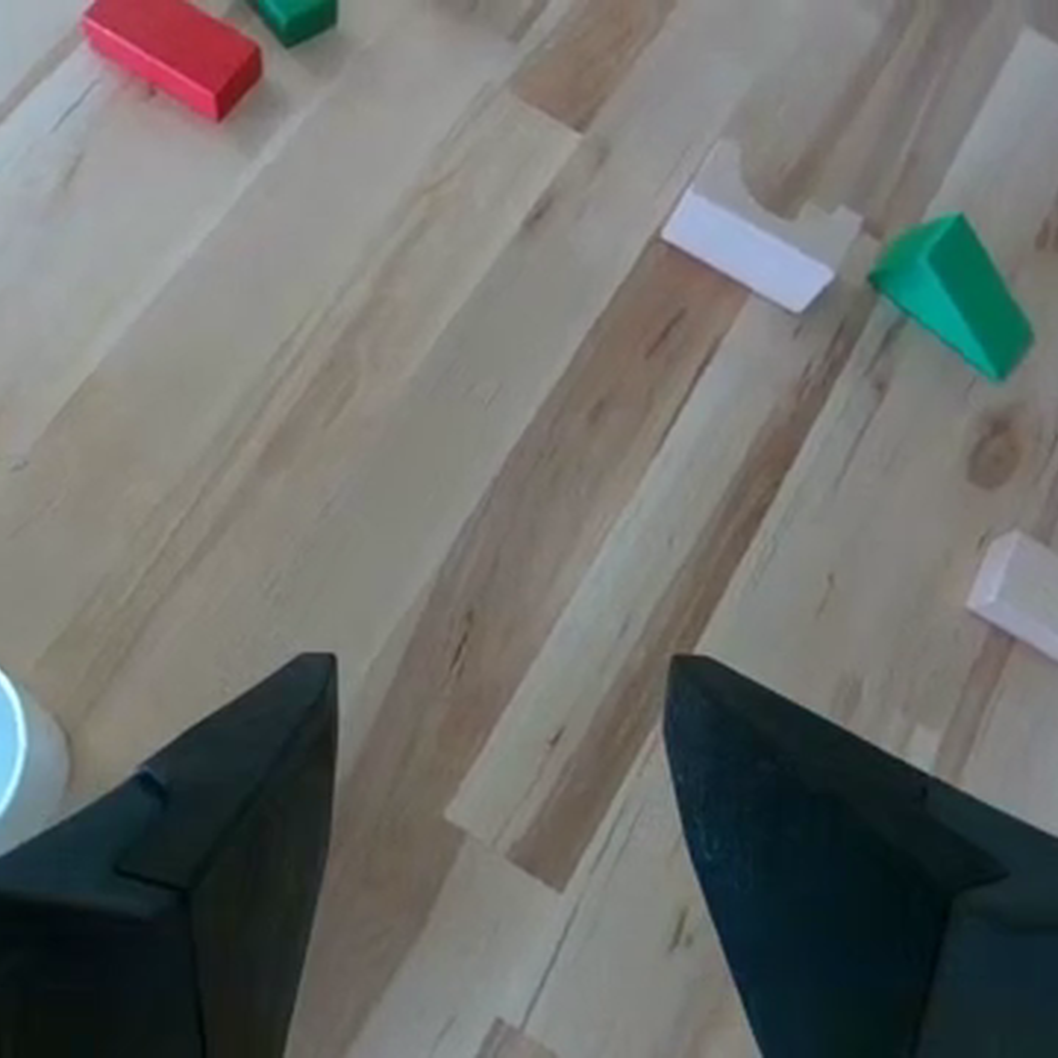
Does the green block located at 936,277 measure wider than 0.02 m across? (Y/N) Y.
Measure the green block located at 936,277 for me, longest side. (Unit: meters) Estimated 0.065 m.
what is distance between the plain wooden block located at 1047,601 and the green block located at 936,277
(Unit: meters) ~0.123 m
